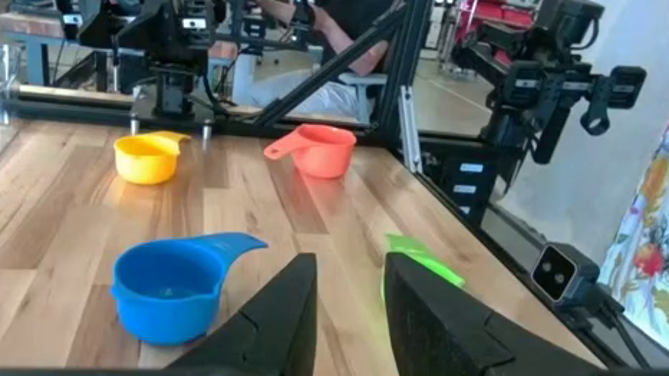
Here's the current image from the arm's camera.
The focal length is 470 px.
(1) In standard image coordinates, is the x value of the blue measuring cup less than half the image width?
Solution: Yes.
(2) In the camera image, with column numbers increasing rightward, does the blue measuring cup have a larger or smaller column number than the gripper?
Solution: Smaller.
